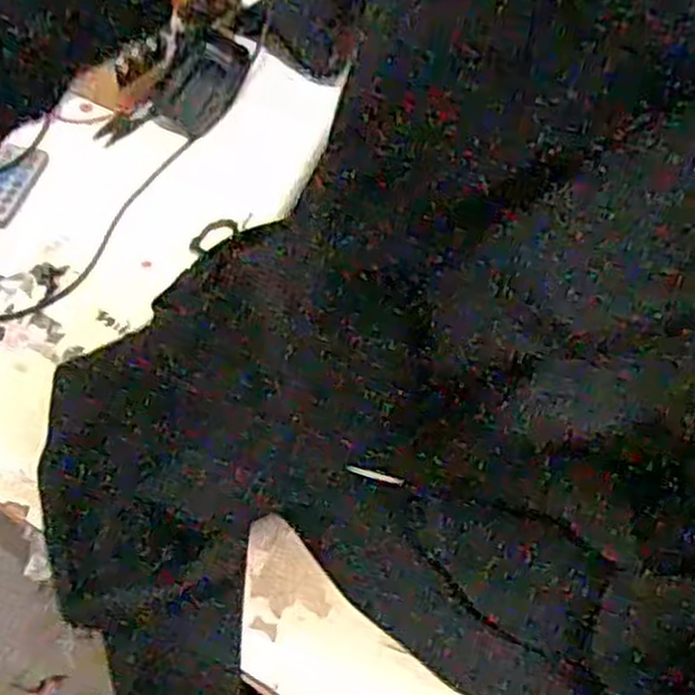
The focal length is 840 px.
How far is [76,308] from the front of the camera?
591mm

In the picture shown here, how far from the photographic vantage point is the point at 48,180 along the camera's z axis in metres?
0.663

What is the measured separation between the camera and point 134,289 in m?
0.605

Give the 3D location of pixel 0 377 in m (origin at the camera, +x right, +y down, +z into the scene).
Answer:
(-0.227, 0.020, 0.547)

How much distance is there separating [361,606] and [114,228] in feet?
1.120

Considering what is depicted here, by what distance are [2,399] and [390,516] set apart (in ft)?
0.860

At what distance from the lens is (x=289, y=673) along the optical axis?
43.5cm

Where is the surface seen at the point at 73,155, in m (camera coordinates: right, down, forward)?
(-0.214, -0.145, 0.682)

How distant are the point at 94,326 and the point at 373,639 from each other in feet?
0.951

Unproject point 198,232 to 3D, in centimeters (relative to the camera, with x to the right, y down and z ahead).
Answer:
(-11.1, -8.2, 64.4)

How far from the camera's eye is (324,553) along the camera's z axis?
490 millimetres

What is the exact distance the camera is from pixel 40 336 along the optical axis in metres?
0.574

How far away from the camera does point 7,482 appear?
50.8cm

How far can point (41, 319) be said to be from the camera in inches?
22.99

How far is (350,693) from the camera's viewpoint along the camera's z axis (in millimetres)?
433

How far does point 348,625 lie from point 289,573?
4.6 centimetres
